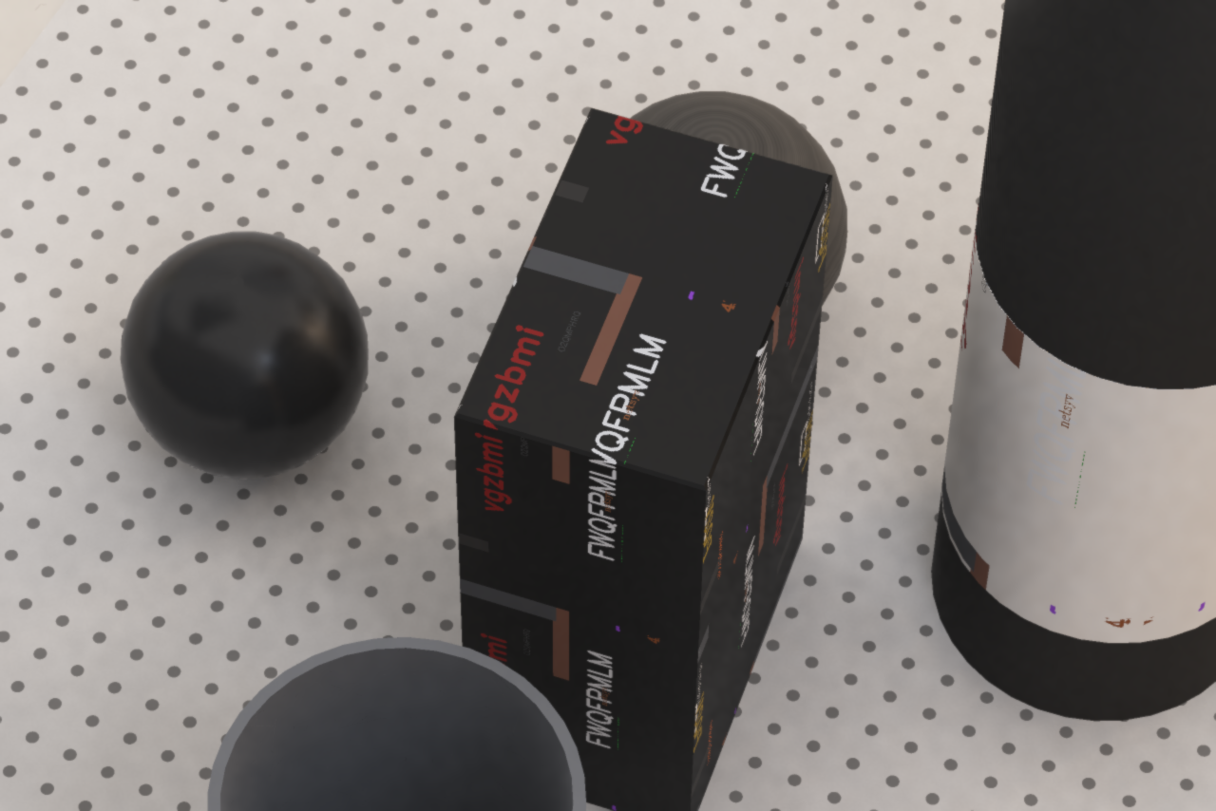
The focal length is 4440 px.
Q: distance from camera to the box near <645, 447> in millimeters? Answer in a sentence.
A: As far as I can tell, the box near <645, 447> is 1023 mm from the camera.
Q: distance from camera to the ball near <244, 354> in millimeters? Answer in a sentence.
A: As far as I can tell, the ball near <244, 354> is 1163 mm from the camera.
Q: distance from camera to the spot at pixel <332, 279> in millimeters? Answer in a sentence.
A: As far as I can tell, the spot at pixel <332, 279> is 1185 mm from the camera.
Q: distance from camera to the spot at pixel <744, 113> in millimeters? Answer in a sentence.
A: As far as I can tell, the spot at pixel <744, 113> is 1196 mm from the camera.
Q: distance from camera to the spot at pixel <1009, 633> in millimeters? Answer in a sentence.
A: As far as I can tell, the spot at pixel <1009, 633> is 1154 mm from the camera.
Q: distance from camera to the spot at pixel <334, 772> in millimeters? Answer in a sentence.
A: As far as I can tell, the spot at pixel <334, 772> is 1093 mm from the camera.
